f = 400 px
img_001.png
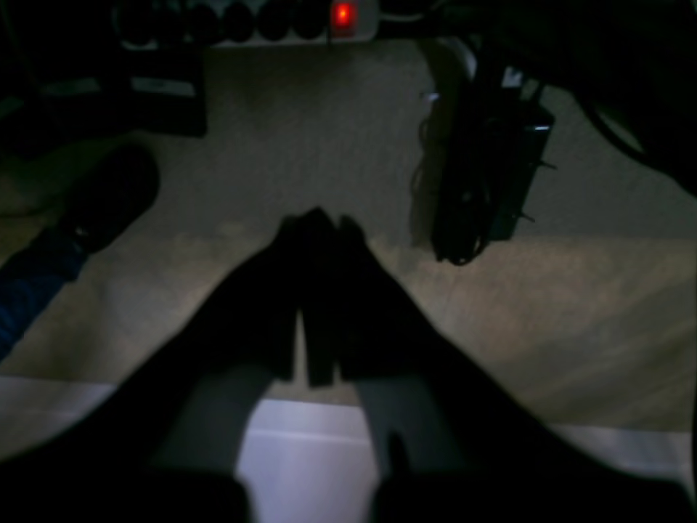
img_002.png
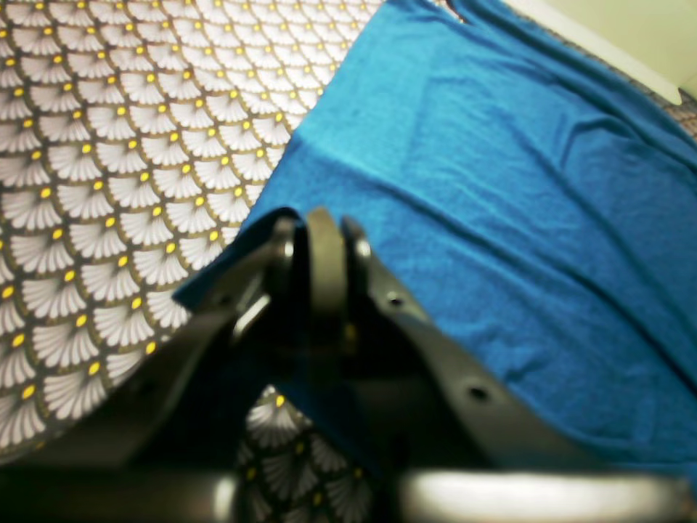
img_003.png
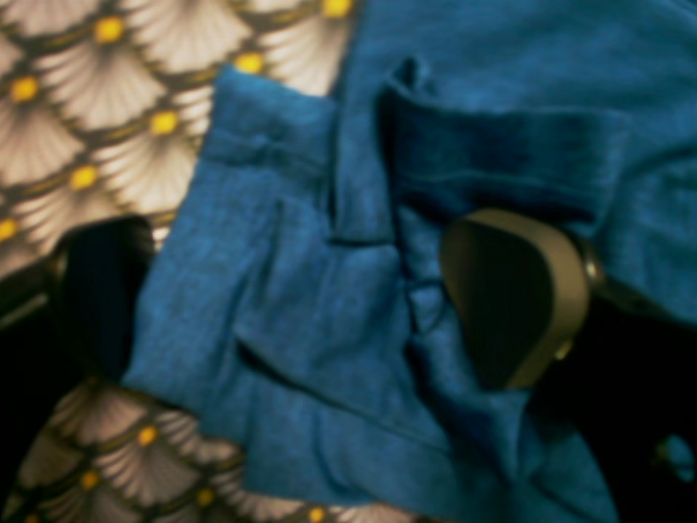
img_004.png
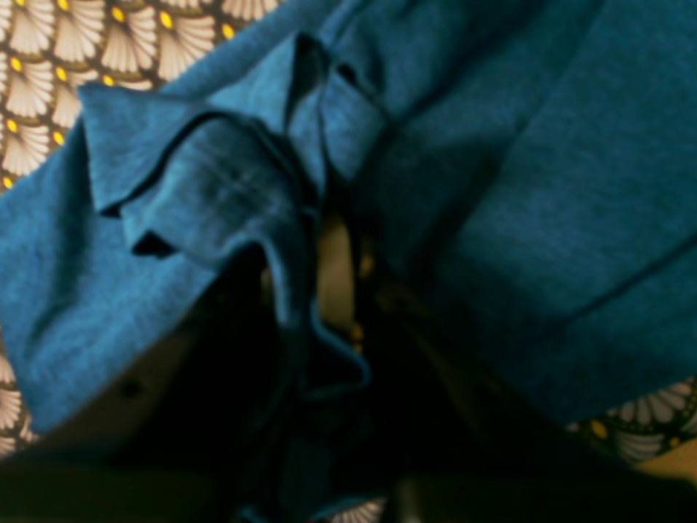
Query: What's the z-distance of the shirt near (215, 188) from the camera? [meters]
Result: 0.104 m
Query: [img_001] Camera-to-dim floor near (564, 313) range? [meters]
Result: 0.883 m
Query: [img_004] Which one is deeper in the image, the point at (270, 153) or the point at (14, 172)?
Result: the point at (14, 172)
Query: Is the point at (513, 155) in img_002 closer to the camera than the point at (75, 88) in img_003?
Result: no
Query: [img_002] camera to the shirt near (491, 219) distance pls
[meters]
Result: 0.357 m
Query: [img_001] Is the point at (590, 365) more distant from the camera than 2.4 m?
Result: no
